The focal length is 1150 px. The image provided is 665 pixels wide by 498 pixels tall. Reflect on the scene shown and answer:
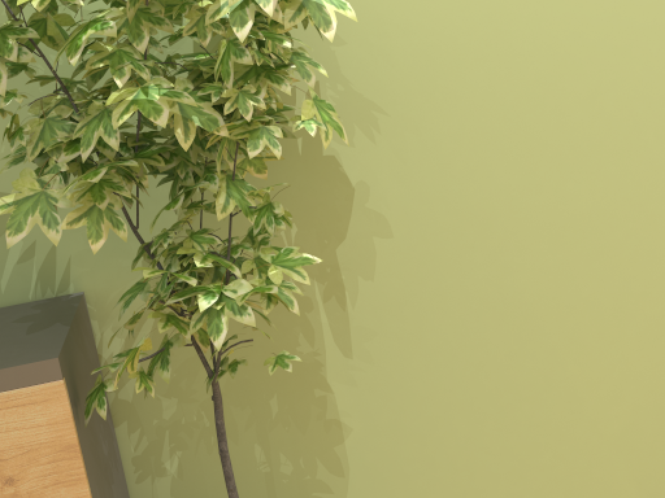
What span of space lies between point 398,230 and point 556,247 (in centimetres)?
38

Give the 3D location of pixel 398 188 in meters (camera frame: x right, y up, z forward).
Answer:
(0.15, 0.14, 2.61)

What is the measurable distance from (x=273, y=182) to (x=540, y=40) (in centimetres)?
68

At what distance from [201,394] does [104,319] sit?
0.28 metres

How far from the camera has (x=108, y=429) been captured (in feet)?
8.36

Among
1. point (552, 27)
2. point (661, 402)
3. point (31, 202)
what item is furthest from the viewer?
point (661, 402)

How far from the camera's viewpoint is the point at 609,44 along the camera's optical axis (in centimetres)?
258

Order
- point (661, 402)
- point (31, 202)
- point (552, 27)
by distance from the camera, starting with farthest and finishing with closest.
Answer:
point (661, 402), point (552, 27), point (31, 202)

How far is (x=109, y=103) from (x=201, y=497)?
1.11 meters

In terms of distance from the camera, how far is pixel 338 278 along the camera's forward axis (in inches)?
104

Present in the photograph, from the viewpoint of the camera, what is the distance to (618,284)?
2717 mm

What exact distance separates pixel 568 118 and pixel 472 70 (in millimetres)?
256

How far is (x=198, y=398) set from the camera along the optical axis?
2663 mm

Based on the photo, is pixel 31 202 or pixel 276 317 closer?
pixel 31 202

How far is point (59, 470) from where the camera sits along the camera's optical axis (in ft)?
7.09

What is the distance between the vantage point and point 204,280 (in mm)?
2240

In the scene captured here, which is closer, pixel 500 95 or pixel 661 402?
pixel 500 95

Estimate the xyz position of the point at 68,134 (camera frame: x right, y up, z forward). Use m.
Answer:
(-0.48, 0.21, 2.15)

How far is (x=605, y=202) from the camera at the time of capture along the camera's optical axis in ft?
8.75

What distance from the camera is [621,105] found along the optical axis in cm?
262

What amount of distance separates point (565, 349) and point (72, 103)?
1289 millimetres

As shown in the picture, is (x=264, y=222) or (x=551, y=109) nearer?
(x=264, y=222)

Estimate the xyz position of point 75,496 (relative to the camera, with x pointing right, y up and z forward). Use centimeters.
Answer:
(-47, -45, 218)
